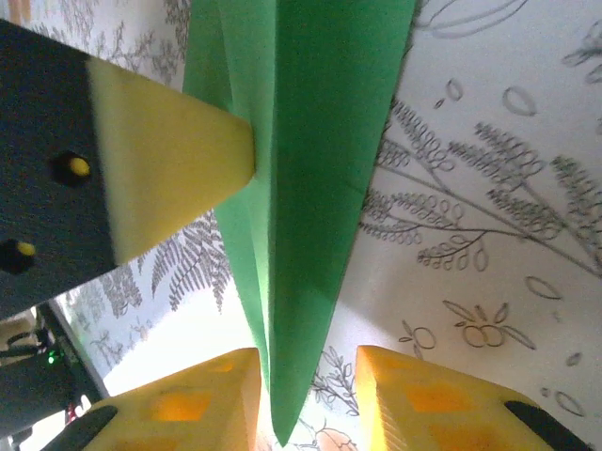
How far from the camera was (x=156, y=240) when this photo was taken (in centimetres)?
7.0

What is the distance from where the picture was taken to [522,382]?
7.8cm

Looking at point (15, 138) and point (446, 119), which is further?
point (446, 119)

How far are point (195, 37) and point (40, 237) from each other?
0.11 m

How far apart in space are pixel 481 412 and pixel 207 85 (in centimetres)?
13.2

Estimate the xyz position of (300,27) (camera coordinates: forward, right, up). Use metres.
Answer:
(0.093, -0.001, 0.051)

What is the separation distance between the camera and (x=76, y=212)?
6.2 centimetres

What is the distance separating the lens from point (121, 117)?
0.06m

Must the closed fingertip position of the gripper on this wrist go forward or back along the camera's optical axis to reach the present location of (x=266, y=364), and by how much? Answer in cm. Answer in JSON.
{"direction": "forward", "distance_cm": 3.5}

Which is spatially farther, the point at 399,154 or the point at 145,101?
the point at 399,154

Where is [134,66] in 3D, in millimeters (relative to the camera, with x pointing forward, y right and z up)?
(178, -83, 78)

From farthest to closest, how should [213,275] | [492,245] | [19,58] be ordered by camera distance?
[213,275]
[492,245]
[19,58]

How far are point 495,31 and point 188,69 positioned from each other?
114mm

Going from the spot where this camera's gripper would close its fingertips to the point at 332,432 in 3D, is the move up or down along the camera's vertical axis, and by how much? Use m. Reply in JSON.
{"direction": "down", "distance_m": 0.034}

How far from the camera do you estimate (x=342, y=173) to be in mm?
98

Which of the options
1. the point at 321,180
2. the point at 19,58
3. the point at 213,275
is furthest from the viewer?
the point at 213,275

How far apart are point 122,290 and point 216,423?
20.8 centimetres

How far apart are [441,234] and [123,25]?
0.18m

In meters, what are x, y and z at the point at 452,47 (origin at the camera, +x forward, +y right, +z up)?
(0.077, 0.032, 0.038)

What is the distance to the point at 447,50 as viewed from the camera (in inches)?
3.07

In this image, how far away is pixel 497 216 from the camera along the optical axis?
7.6cm

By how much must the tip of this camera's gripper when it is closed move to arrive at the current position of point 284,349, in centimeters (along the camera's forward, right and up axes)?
(2.6, -0.7, -0.5)

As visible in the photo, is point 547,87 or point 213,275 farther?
point 213,275

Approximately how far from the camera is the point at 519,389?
79mm

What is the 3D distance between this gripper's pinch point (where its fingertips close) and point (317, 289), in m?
0.02

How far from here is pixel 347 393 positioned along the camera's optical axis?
0.373 feet
